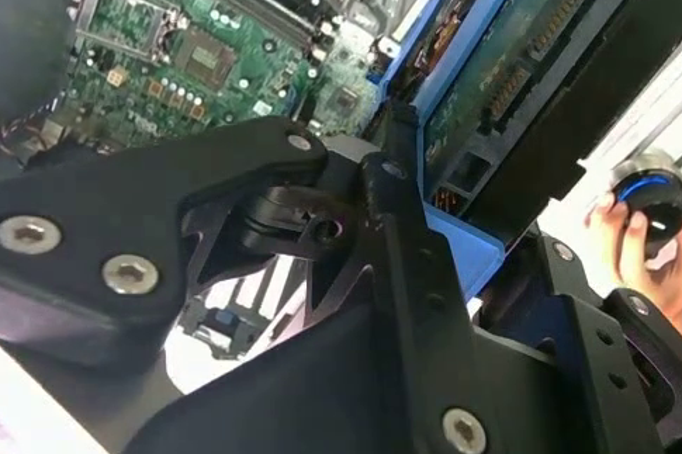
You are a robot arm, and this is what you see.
Prompt: I need the width of the chip at column 206, row 58. Roughly is fine.
Response: 41 mm

Prompt: depth from camera for the chip at column 206, row 58
Roughly is fine.
Response: 438 mm

